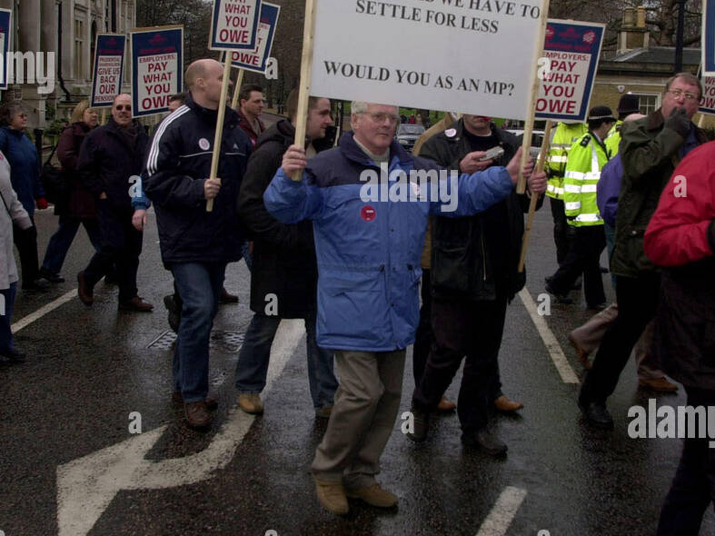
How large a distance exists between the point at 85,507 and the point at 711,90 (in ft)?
21.1

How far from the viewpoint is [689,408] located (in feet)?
12.9

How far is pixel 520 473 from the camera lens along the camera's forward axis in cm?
530

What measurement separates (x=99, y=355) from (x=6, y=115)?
10.5 feet

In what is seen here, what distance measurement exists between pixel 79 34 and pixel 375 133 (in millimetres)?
68153

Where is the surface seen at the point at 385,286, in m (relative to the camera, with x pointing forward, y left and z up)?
(4.63, -0.13, -0.08)

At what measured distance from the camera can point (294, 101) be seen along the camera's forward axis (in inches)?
390

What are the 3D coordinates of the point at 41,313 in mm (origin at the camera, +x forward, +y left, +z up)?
(9294, 2828, -407)

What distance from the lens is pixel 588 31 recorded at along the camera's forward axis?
713cm

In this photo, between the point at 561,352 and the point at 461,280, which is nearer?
the point at 461,280

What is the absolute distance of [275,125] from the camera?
5.93 m

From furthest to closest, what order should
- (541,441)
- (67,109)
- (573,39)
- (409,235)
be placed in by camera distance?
(67,109), (573,39), (541,441), (409,235)

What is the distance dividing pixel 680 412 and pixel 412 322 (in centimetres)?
242

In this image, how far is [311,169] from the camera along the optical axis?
4.66 metres

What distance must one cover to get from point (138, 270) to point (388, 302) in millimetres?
7723

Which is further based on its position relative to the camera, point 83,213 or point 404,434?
point 83,213

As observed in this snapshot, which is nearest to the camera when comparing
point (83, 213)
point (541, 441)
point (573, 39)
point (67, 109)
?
point (541, 441)

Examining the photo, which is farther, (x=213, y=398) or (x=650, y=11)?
(x=650, y=11)

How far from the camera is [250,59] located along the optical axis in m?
10.3

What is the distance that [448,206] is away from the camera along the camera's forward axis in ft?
16.1

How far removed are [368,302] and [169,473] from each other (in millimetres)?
1509

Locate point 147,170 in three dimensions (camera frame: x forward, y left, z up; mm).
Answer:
(6270, 1280, 599)

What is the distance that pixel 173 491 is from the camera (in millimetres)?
5033
